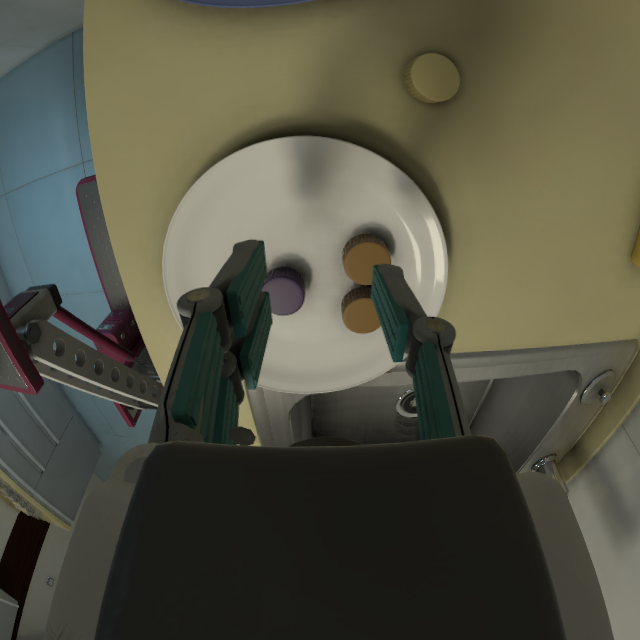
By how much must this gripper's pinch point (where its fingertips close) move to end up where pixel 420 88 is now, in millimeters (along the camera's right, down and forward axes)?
(57, -123, 6)

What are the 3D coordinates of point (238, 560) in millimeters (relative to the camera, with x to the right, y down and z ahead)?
(-5, 15, 15)

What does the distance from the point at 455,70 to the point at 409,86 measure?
3.0cm

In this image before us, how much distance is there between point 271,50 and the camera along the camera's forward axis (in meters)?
0.138

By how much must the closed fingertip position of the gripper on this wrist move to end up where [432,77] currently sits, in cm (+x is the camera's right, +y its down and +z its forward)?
(6.4, -13.0, 0.2)

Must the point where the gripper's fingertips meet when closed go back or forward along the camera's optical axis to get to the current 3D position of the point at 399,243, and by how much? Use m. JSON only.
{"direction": "forward", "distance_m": 0.069}

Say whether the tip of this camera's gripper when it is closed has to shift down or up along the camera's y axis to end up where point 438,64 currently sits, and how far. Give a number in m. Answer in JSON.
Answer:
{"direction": "up", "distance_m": 0.137}

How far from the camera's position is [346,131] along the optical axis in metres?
0.169

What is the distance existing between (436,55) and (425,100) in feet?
0.100

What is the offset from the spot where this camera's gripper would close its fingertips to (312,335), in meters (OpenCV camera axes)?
(-0.006, 0.020, 0.115)

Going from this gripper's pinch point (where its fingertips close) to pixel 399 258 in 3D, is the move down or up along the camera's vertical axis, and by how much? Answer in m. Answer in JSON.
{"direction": "up", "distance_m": 0.034}

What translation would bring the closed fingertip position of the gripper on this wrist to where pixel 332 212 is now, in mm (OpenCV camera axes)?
(8, -61, 60)

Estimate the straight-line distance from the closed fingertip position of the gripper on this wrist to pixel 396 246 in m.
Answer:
0.096

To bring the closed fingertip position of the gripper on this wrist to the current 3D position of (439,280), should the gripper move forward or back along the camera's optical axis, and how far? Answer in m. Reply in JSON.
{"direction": "forward", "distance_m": 0.074}

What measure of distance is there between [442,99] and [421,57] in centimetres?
2.8

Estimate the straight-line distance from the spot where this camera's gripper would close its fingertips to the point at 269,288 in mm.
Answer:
82

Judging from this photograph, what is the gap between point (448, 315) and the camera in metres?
0.246

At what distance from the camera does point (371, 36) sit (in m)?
0.133

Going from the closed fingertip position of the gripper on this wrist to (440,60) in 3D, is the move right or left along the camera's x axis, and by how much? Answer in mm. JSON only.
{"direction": "right", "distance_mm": 68}

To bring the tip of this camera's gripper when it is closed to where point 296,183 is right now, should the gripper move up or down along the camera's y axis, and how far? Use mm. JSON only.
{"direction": "up", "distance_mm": 75}
